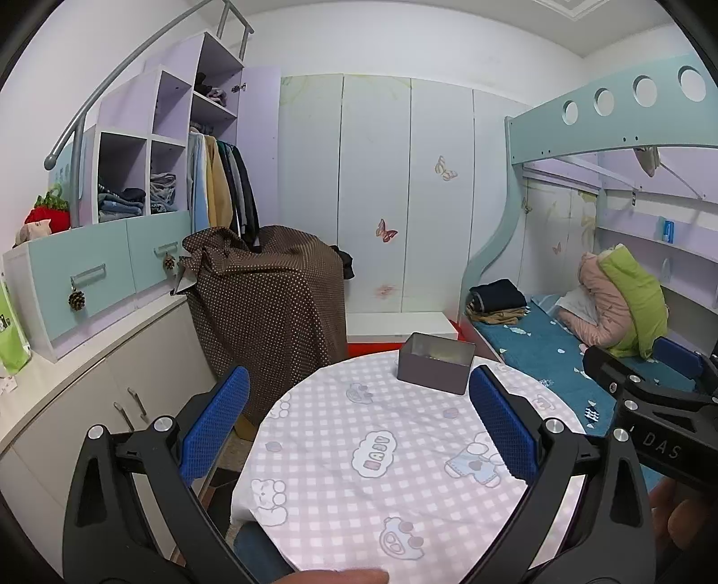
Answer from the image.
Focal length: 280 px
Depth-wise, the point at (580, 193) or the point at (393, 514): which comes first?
the point at (393, 514)
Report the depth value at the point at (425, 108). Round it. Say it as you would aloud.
one hundred thirty-two centimetres
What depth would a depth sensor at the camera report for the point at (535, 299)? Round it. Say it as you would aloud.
one hundred sixty-one centimetres
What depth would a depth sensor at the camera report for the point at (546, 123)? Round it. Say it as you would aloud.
ninety-three centimetres
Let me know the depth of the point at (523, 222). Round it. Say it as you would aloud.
one hundred fifty centimetres
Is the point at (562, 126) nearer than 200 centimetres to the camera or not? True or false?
true
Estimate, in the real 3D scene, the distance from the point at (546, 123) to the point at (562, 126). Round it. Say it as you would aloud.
thirteen centimetres
